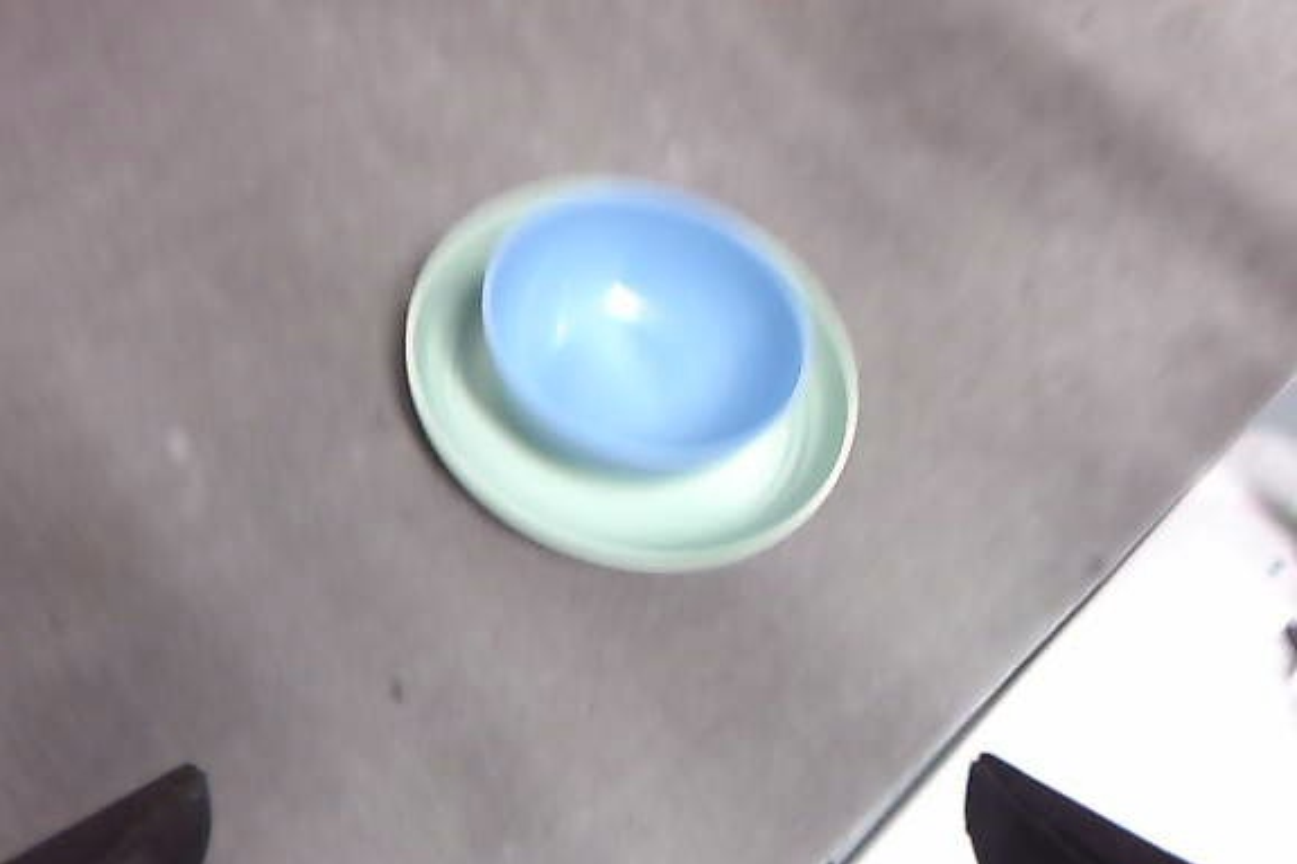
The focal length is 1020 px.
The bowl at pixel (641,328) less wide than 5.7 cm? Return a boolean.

false

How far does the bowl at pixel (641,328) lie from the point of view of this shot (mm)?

around 474 mm

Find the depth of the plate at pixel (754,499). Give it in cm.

around 44.8 cm

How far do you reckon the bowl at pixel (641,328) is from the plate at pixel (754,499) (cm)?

around 9.8 cm

